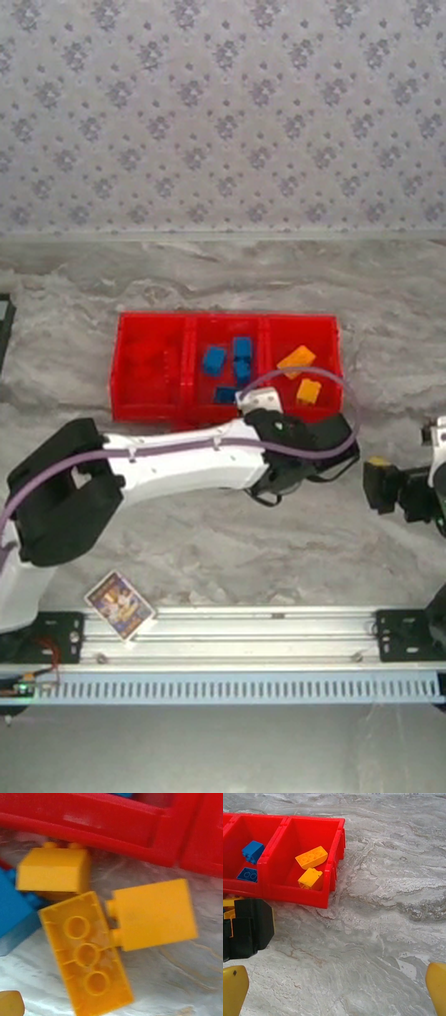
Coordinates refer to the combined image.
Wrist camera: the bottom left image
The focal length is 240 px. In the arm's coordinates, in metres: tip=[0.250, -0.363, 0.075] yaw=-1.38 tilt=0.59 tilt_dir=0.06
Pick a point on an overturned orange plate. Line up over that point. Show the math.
Overturned orange plate: pixel (86, 956)
Where the gripper would land: (134, 983)
Gap right in the picture ≈ -0.027 m
Gap up in the picture ≈ 0.017 m
Picture right, in the arm's axes = (cos(yaw), sin(yaw)) = (cos(-1.38), sin(-1.38)) = (0.190, -0.982)
Picture up, in the arm's axes = (-sin(yaw), cos(yaw)) = (0.982, 0.190)
Move = gap right × picture right + gap up × picture up = -0.027 × (0.190, -0.982) + 0.017 × (0.982, 0.190) = (0.012, 0.030) m
Target = tip + move = (0.250, -0.363) + (0.012, 0.030) = (0.262, -0.333) m
Distance to move = √(0.012² + 0.030²) = 0.032 m
Already lined up (within 0.02 m)? 0.032 ≥ 0.02, so no
